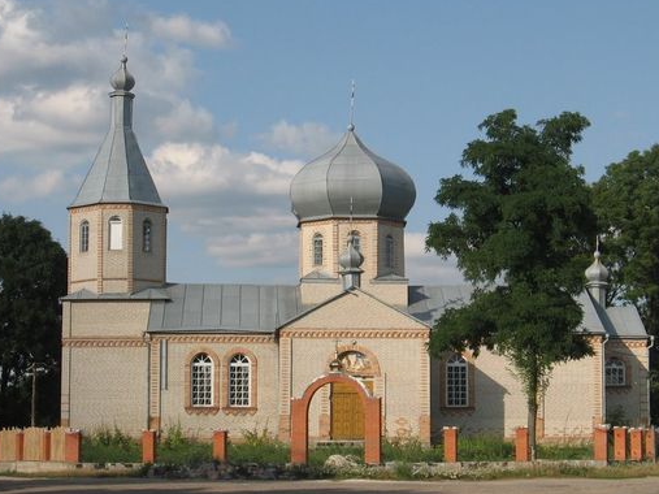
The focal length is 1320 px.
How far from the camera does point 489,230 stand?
1364 inches

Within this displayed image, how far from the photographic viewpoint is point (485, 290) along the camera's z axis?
35.7m

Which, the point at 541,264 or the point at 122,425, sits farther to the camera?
the point at 122,425

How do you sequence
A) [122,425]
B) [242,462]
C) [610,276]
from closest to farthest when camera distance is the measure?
[242,462] → [122,425] → [610,276]

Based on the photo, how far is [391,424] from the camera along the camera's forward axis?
40.3 m

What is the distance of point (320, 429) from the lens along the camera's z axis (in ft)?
132

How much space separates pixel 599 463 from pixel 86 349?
55.4 feet

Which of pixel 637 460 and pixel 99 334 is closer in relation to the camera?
pixel 637 460

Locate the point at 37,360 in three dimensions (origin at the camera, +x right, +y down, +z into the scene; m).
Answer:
(-11.17, 4.34, 50.57)

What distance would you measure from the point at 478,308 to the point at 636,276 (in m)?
17.2

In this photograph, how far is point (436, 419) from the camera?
4202 centimetres

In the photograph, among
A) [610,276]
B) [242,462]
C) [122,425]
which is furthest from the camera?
[610,276]

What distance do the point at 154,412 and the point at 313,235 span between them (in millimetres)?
8169

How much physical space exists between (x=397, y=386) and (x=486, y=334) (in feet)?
20.0

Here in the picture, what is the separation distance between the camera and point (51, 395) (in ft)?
171

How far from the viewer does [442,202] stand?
34.7 meters

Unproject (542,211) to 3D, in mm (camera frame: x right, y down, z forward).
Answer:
(5394, -905, 33429)

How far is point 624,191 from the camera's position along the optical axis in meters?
51.5

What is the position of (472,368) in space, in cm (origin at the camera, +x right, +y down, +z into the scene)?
(461, 392, 4258)

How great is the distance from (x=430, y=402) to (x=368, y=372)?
2.48 meters

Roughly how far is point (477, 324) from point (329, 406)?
7.44 metres

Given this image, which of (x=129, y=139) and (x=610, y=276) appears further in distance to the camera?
(x=610, y=276)

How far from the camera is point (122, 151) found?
139 feet
